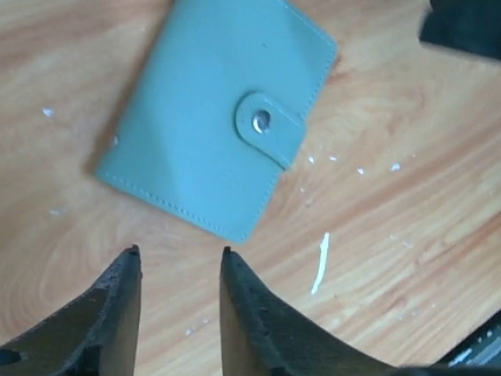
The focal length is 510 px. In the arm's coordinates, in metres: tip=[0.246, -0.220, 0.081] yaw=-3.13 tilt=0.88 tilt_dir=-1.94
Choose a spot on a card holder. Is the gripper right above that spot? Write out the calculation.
Card holder: at (211, 127)
Where the gripper would land: (110, 225)
Offset right in the picture ≈ 0.038 m
Offset up in the picture ≈ 0.042 m
Picture right, in the arm's axes = (cos(yaw), sin(yaw)) = (cos(-3.13), sin(-3.13)) = (-1.000, -0.012)
Picture up, in the arm's axes = (-sin(yaw), cos(yaw)) = (0.012, -1.000)
Move = offset right × picture right + offset up × picture up = 0.038 × (-1.000, -0.012) + 0.042 × (0.012, -1.000) = (-0.037, -0.042) m
New position = tip + move = (0.246, -0.220) + (-0.037, -0.042) = (0.209, -0.262) m
Distance to move = √((-0.037)² + (-0.042)²) = 0.056 m
Lined up (within 0.02 m)? 0.056 ≥ 0.02, so no
